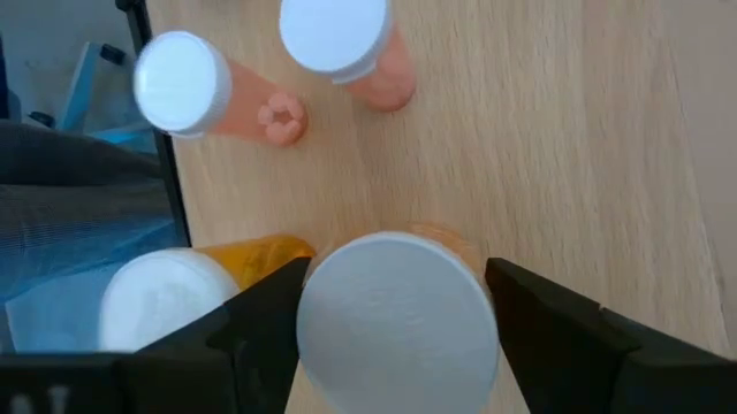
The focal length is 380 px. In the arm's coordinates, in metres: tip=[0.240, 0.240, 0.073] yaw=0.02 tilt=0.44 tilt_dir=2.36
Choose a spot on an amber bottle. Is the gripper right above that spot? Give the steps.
Amber bottle: at (190, 293)
Where the gripper would land: (402, 268)
Gap right in the image: about -0.051 m
Gap up in the image: about -0.005 m
Image right, in the arm's axes = (cos(yaw), sin(yaw)) = (cos(0.02), sin(0.02)) = (1.000, 0.020)
Image up, in the arm's axes = (-sin(yaw), cos(yaw)) = (-0.020, 1.000)
Move = gap right * image right + gap up * image up = -0.051 * (1.000, 0.020) + (-0.005) * (-0.020, 1.000) = (-0.051, -0.006) m
Target = tip + move = (0.240, 0.240) + (-0.051, -0.006) = (0.189, 0.234) m
Length of the move = sqrt((-0.051)^2 + (-0.006)^2) = 0.051 m
Lined up (within 0.02 m)? 0.051 >= 0.02, so no
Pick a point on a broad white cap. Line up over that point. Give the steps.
Broad white cap: at (397, 322)
Where the gripper would land: (402, 268)
Gap right in the image: about 0.005 m
Gap up in the image: about -0.006 m
Image right, in the arm's axes = (cos(yaw), sin(yaw)) = (cos(0.02), sin(0.02)) = (1.000, 0.020)
Image up, in the arm's axes = (-sin(yaw), cos(yaw)) = (-0.020, 1.000)
Move = gap right * image right + gap up * image up = 0.005 * (1.000, 0.020) + (-0.006) * (-0.020, 1.000) = (0.005, -0.006) m
Target = tip + move = (0.240, 0.240) + (0.005, -0.006) = (0.245, 0.234) m
Length of the move = sqrt(0.005^2 + (-0.006)^2) = 0.008 m
Lined up already (within 0.02 m)? 0.008 < 0.02, so yes
